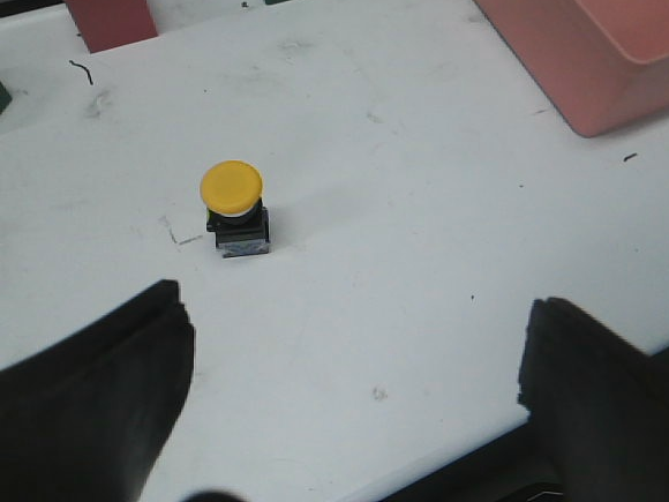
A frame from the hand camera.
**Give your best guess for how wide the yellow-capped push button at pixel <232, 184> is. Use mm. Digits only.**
37

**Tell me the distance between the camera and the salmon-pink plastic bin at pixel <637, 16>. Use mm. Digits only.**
556

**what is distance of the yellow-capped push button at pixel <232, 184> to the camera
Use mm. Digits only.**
348

